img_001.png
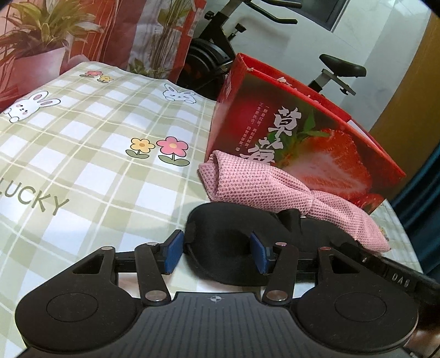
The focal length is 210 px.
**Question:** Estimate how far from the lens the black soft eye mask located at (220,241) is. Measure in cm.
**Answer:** 15.0

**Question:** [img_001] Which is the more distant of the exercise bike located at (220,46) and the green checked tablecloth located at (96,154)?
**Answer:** exercise bike

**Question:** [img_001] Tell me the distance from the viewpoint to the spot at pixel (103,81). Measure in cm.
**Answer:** 32.7

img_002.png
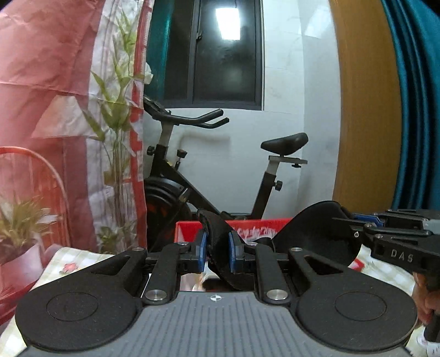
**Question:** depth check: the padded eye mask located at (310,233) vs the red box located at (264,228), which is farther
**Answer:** red box

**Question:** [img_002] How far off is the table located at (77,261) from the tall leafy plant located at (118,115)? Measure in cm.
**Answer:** 56.9

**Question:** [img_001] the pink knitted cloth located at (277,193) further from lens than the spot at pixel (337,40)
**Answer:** No

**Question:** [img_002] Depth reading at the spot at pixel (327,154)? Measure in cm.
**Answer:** 88.9

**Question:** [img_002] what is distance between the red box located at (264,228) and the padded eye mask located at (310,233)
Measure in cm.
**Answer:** 26.5

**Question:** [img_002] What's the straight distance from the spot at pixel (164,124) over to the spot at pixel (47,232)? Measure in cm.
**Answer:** 79.0

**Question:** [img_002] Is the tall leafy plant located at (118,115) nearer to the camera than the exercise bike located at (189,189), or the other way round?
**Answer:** tall leafy plant

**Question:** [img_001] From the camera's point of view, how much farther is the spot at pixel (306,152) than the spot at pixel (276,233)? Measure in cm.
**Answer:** 6.0

